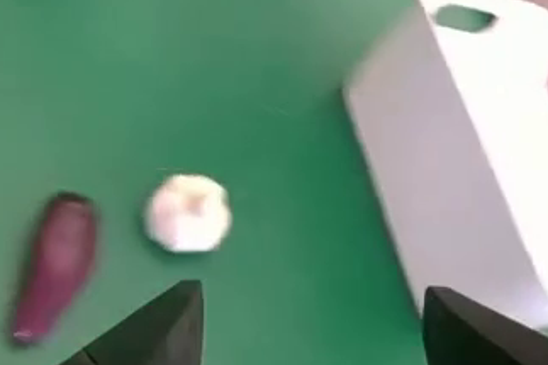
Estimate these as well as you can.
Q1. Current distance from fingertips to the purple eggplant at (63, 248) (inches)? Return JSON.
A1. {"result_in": 4.9}

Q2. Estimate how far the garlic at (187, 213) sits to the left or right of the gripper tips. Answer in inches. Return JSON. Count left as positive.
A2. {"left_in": 1.6}

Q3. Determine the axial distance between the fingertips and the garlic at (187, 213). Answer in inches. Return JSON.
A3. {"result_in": 4.6}

